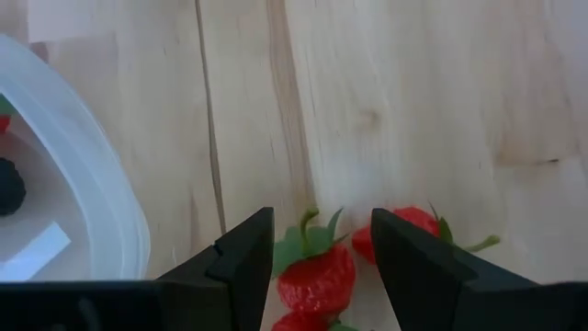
- What's the left/right, up/down, in/out move that gets the jaws onto the green leaf at (332, 226)?
- right by 0.006 m, down by 0.017 m, forward by 0.024 m
- How should I move, left or right, to get my gripper in line with the dark ball?
- left
- The strawberry at (313, 261): does the gripper go up or down in its camera picture to point straight at it?
- down
- From the fingertips, how far forward (along the gripper axis) is the dark ball?
- about 0.015 m
- How far laterally do the gripper fingers have to travel to be aligned with the strawberry at (313, 261)?
- left by 0.003 m
